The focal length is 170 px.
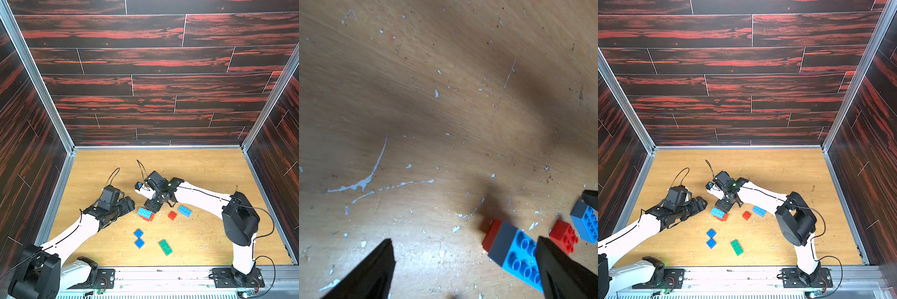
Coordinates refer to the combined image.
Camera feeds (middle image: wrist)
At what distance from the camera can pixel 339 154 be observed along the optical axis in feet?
0.446

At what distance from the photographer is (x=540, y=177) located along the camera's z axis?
0.780ft

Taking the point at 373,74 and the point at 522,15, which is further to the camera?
the point at 522,15

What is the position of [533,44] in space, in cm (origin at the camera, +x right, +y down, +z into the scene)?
(12.1, -14.0, 23.0)

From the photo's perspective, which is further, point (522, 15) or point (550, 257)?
point (522, 15)

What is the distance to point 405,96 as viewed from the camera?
156mm

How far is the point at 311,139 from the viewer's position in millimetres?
129

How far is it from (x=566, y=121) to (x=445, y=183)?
0.767ft

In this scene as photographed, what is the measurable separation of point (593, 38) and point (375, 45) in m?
0.397

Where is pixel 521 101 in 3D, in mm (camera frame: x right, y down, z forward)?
(100, -61, 220)

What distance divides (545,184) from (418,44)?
0.782 ft

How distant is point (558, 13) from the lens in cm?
25.6

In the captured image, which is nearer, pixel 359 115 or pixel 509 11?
pixel 359 115

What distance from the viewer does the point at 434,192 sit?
0.168 meters

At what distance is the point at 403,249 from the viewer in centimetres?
15.6

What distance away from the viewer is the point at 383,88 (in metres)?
0.149

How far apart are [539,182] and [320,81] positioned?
26.6 centimetres
